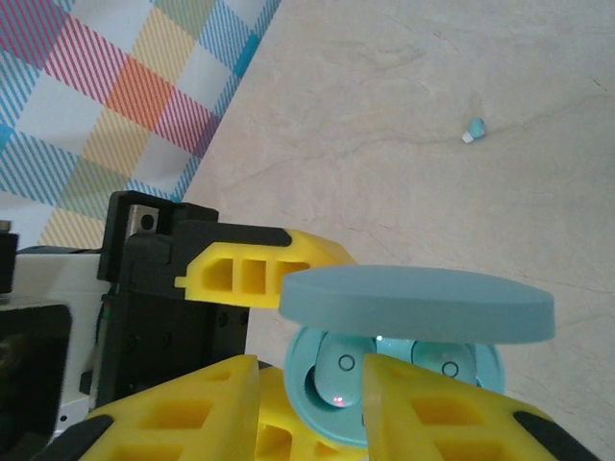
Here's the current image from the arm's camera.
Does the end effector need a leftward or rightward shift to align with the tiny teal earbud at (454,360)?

From what I can see, right.

